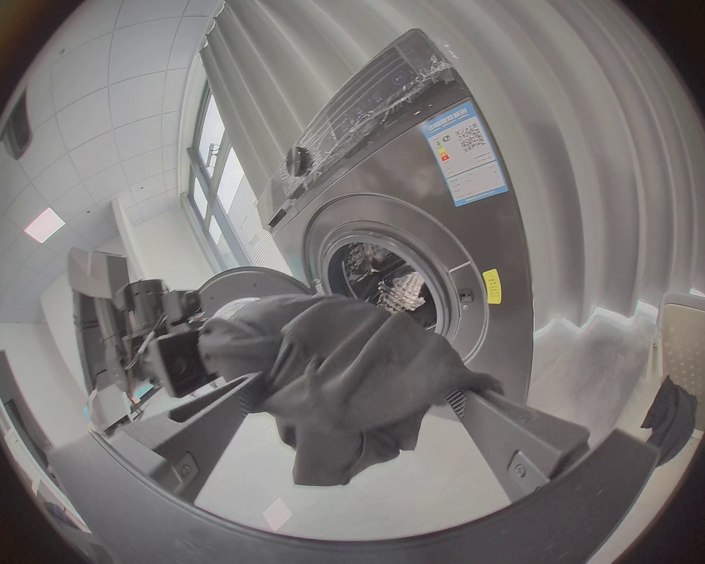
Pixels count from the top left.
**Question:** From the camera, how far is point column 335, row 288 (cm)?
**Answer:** 51.4

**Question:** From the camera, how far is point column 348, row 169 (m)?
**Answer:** 0.276

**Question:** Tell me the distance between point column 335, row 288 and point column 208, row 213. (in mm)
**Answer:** 3416

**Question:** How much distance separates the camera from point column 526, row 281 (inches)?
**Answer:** 7.7

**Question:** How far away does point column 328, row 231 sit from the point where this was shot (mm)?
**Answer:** 395

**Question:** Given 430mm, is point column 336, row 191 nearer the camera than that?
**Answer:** Yep.

